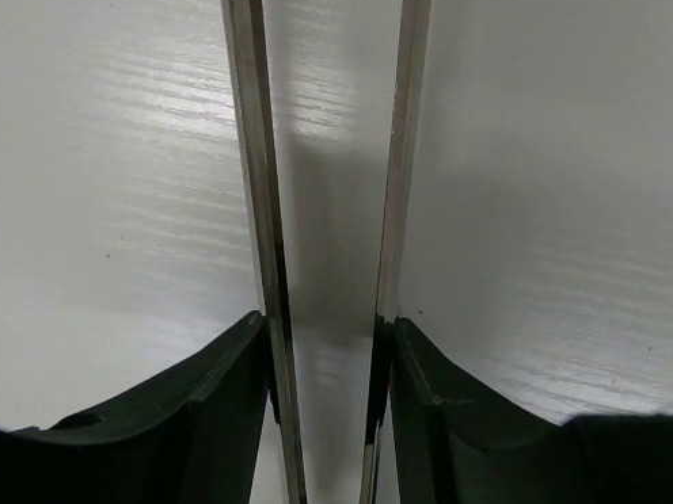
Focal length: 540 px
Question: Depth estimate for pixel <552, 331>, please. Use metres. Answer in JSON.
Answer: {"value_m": 0.146}

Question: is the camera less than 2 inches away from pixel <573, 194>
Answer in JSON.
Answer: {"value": false}

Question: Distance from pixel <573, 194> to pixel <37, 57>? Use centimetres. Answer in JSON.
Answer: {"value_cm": 14.1}

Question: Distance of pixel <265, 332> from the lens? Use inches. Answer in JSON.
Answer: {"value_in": 5.5}

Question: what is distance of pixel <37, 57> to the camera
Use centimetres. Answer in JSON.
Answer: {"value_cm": 13.7}

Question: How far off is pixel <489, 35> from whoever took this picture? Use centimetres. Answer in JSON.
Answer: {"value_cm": 12.6}

